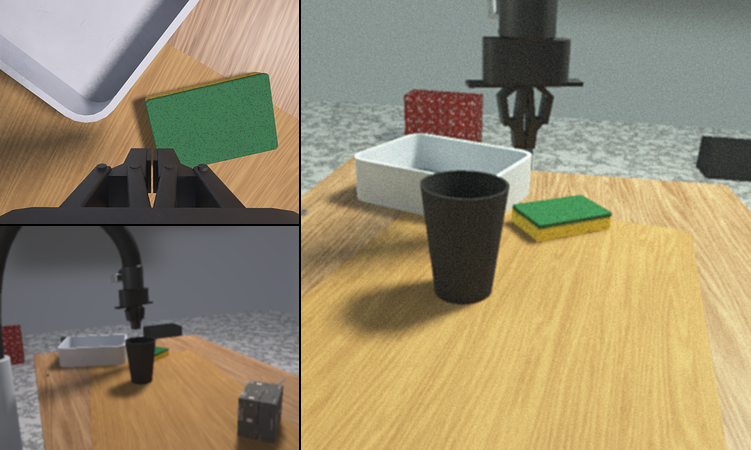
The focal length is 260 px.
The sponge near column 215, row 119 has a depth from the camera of 23 cm.
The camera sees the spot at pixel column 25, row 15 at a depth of 23 cm.
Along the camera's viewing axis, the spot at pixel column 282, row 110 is 25 cm out.
